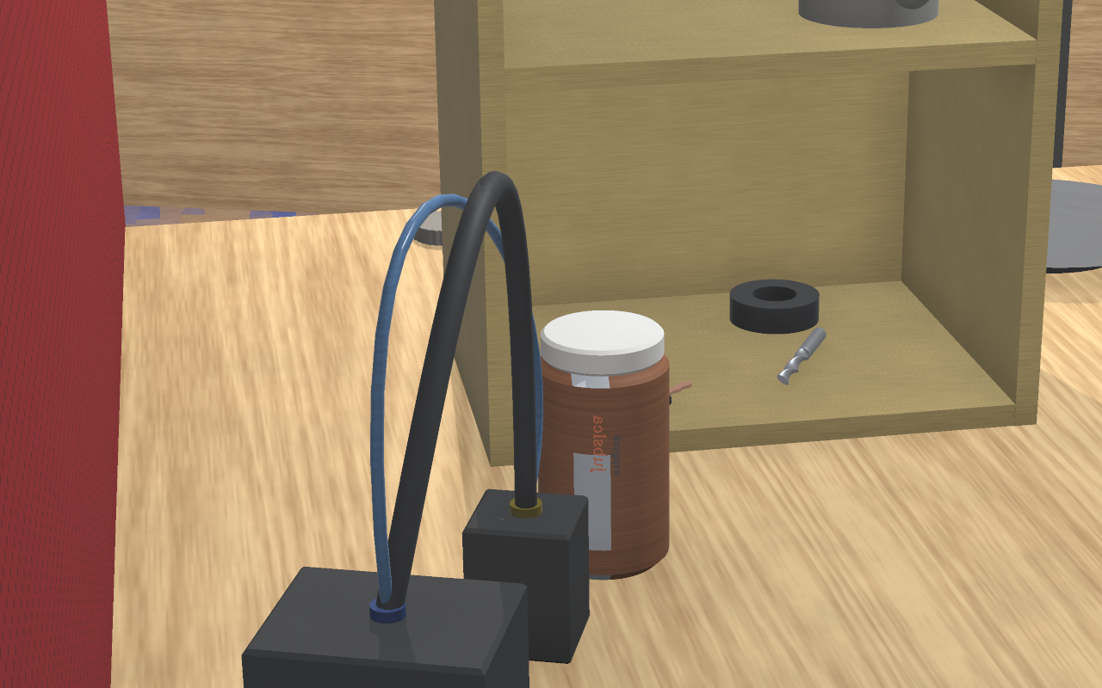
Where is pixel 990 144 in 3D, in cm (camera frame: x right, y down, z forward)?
(28.7, -13.0, 150.4)

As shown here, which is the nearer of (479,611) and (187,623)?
(479,611)

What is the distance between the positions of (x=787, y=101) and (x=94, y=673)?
0.781 metres

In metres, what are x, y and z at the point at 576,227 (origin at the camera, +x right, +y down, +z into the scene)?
(0.018, -0.084, 1.668)

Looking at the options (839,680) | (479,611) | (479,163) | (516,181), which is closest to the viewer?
(479,611)

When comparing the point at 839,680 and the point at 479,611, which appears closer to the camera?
the point at 479,611

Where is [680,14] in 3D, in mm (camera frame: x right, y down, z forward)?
(84, -214, 1491)

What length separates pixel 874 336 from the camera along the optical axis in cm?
161.3

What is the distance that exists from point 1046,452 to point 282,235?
714 millimetres

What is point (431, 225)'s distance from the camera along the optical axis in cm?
187.7

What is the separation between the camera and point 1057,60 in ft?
4.637

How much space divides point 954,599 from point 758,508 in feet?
0.515

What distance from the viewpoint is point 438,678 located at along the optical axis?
0.904 meters

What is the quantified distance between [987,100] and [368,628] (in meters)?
0.727

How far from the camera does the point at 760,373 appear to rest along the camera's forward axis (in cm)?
155.0

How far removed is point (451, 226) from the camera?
1.584 metres

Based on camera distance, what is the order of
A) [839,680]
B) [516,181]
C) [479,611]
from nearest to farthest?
[479,611] < [839,680] < [516,181]

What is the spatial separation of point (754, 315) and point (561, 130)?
190 mm

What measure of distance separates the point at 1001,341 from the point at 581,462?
0.375 meters

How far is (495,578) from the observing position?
1196mm

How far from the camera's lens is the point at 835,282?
171.5cm

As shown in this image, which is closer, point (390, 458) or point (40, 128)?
point (40, 128)

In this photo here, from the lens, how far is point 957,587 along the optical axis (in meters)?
1.282
